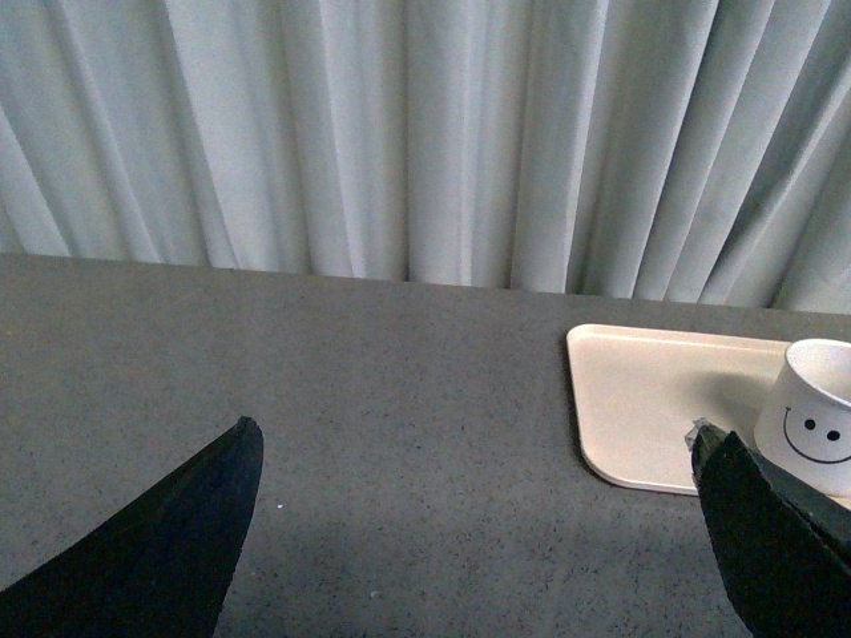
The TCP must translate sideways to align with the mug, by 26.5 cm right.
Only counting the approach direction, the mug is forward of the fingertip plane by 21.3 cm.
